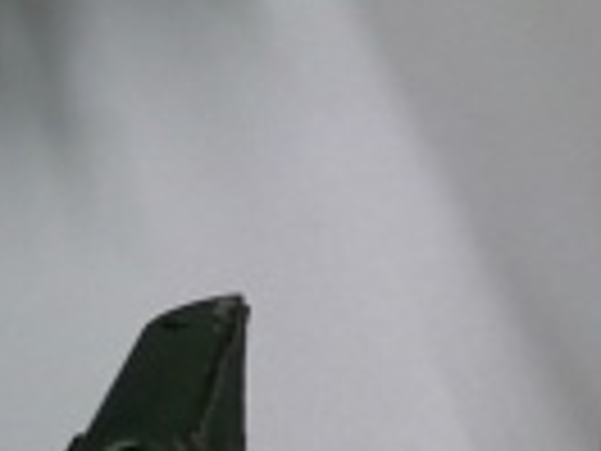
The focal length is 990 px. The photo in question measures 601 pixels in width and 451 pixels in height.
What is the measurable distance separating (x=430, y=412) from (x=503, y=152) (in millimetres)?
89

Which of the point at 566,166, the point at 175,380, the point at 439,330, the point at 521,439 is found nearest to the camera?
the point at 175,380

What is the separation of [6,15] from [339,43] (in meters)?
0.14

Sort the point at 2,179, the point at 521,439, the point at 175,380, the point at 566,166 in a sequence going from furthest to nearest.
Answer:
the point at 2,179
the point at 566,166
the point at 521,439
the point at 175,380

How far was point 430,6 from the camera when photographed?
0.35 metres

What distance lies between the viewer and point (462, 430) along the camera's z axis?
0.24 m

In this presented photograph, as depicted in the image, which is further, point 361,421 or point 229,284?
point 229,284

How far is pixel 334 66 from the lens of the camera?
0.34 meters

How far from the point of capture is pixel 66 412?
27.5 cm

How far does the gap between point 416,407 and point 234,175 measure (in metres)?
0.10

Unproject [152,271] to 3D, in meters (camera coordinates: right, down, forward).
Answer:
(-0.044, 0.014, 0.300)

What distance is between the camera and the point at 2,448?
272 millimetres

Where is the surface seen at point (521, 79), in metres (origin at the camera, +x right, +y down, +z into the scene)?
(0.070, -0.046, 0.315)

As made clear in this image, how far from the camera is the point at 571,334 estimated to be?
253 mm

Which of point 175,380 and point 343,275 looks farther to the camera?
point 343,275

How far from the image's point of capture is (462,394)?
25.0cm

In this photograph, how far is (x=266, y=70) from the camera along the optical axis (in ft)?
1.13

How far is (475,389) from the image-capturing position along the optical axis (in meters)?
0.25

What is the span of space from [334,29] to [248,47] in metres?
0.03

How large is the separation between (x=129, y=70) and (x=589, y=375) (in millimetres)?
201

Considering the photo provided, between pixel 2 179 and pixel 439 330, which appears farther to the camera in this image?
pixel 2 179

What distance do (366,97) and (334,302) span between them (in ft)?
0.26

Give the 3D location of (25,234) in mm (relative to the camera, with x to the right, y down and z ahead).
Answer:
(-88, 3, 322)
